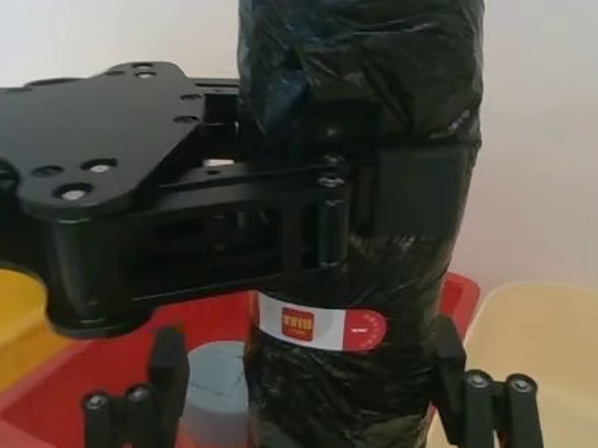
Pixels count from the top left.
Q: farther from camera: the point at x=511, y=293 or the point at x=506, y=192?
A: point at x=506, y=192
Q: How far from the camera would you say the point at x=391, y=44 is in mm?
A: 115
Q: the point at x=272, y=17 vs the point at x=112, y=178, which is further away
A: point at x=272, y=17
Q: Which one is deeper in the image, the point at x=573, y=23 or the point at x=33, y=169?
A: point at x=573, y=23
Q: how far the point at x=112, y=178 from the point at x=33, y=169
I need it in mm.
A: 14
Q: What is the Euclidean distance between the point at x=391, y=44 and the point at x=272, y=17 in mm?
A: 24
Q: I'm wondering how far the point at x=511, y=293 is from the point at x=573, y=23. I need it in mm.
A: 169
